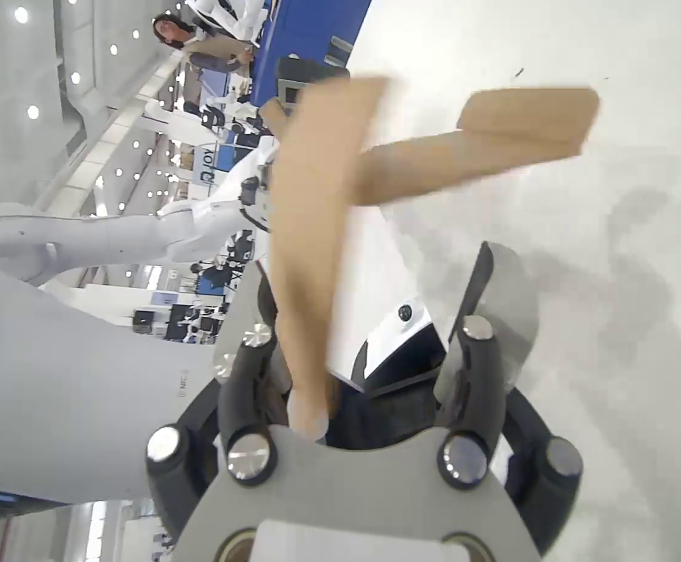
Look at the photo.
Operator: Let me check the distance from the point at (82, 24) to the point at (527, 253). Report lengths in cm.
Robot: about 638.3 centimeters
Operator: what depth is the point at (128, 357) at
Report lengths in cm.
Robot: about 39.7 centimeters
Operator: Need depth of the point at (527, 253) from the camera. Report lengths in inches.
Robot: about 8.4 inches
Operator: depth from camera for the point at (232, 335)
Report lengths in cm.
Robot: about 9.6 centimeters
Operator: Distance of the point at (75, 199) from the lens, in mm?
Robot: about 4290 millimeters
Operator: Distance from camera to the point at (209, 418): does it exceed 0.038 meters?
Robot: yes
